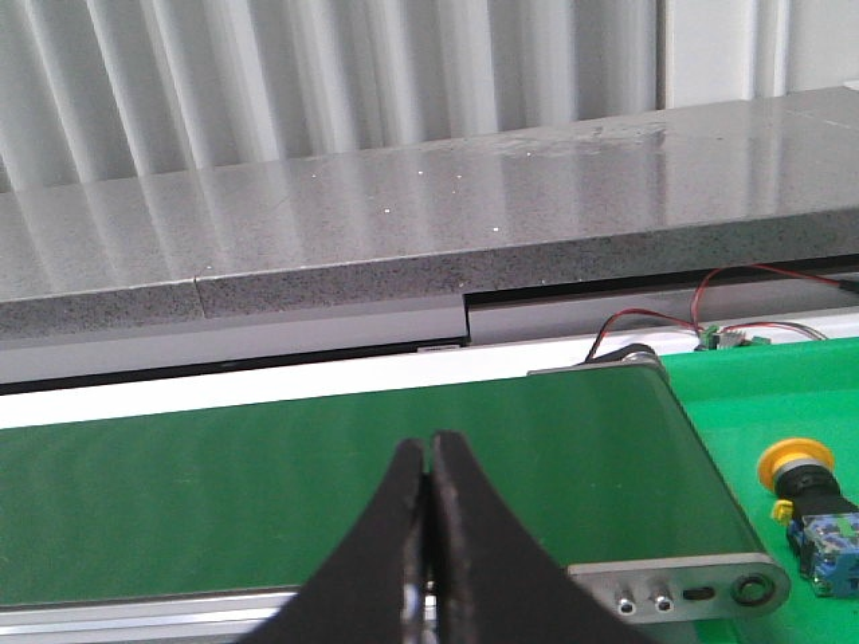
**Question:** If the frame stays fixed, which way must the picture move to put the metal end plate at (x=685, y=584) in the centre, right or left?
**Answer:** left

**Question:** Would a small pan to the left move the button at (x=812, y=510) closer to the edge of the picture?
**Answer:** yes

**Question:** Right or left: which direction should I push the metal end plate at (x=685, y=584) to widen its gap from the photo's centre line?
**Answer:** right

